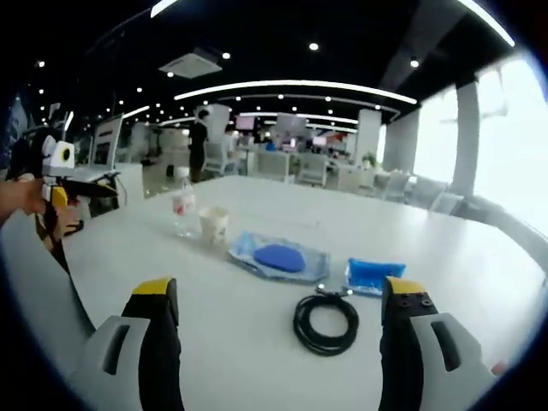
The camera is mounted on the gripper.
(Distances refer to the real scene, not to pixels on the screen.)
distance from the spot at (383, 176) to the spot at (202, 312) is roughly 335.8 cm
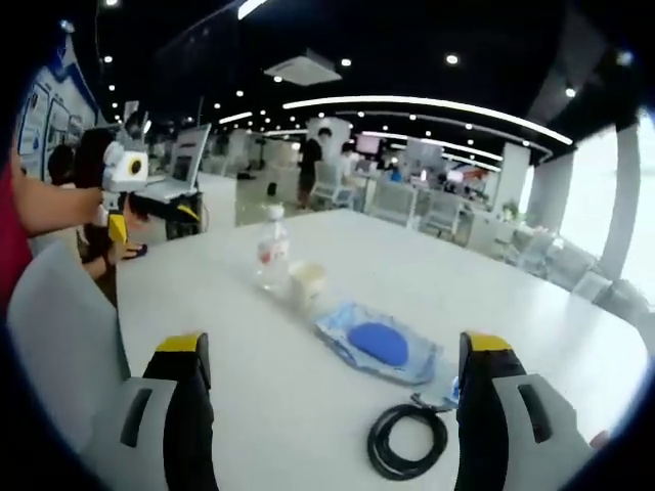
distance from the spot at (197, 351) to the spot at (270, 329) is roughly 28.5 cm
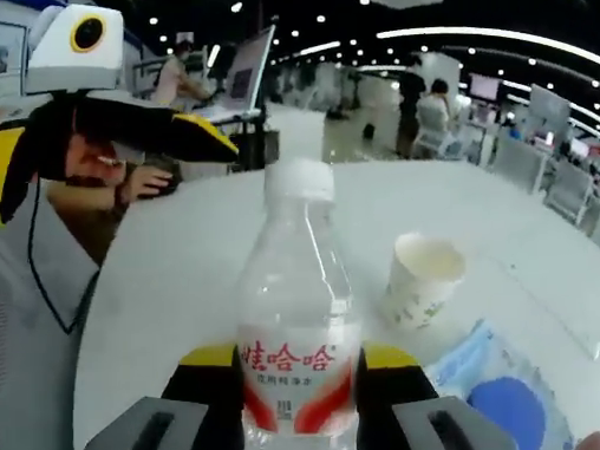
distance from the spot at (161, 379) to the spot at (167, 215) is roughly 31.4 cm
